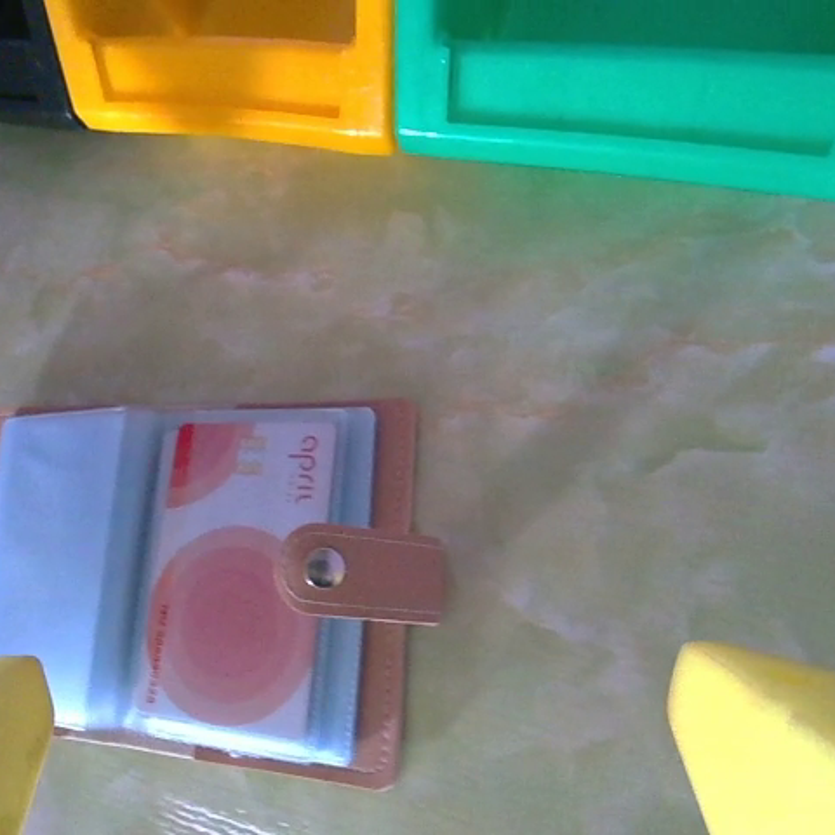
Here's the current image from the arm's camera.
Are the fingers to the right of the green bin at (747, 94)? nope
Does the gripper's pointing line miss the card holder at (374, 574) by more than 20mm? yep
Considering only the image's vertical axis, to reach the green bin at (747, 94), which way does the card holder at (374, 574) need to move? up
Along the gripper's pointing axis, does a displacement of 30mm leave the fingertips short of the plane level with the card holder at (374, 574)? yep
